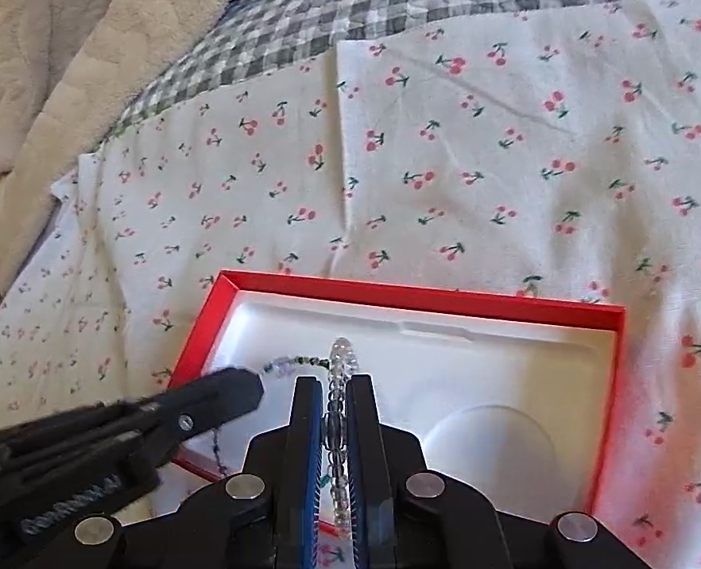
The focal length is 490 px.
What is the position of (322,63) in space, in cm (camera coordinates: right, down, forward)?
(-1.9, -15.0, 31.0)

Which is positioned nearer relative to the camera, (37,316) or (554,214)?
(554,214)

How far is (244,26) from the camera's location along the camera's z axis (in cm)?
42.1

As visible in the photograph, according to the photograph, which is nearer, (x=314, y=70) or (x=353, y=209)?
(x=353, y=209)

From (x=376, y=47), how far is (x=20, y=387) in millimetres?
428

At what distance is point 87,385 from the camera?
311 mm

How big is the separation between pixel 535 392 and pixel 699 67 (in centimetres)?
20.6

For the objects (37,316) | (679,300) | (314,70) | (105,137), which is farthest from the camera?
(105,137)

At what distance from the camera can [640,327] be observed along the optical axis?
177 mm

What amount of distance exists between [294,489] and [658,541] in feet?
0.475

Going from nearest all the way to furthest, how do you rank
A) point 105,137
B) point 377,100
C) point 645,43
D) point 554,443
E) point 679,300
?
point 554,443 → point 679,300 → point 645,43 → point 377,100 → point 105,137

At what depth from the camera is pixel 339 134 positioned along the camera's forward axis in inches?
11.76

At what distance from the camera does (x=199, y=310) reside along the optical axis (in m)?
0.294

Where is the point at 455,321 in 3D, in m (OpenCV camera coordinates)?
(0.039, 0.014, 0.178)

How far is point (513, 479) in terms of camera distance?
0.149m

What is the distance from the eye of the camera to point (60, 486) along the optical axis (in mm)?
100

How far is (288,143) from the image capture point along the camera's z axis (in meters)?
0.319

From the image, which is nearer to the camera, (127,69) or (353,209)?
(353,209)

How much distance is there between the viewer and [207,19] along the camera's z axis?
45.8 centimetres

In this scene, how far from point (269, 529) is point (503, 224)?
0.625 feet

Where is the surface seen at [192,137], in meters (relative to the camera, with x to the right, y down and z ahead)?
(-0.126, -0.117, 0.365)

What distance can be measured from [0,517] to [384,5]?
0.372 metres

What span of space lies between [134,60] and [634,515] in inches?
23.08
